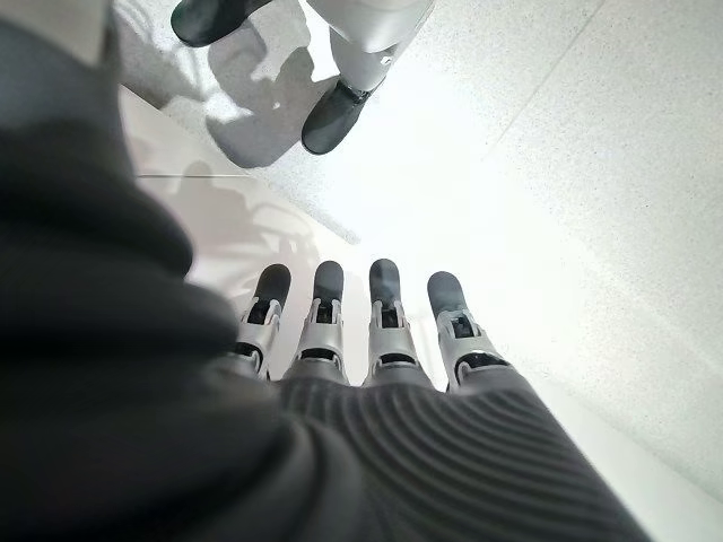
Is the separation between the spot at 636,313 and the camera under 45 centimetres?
Nope.
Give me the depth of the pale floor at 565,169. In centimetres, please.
54.6 centimetres.
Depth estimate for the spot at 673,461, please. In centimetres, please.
66.5 centimetres.
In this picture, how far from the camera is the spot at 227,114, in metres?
0.504 metres.
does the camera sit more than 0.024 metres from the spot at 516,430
Yep.
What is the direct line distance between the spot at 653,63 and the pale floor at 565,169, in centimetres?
20.4 centimetres.
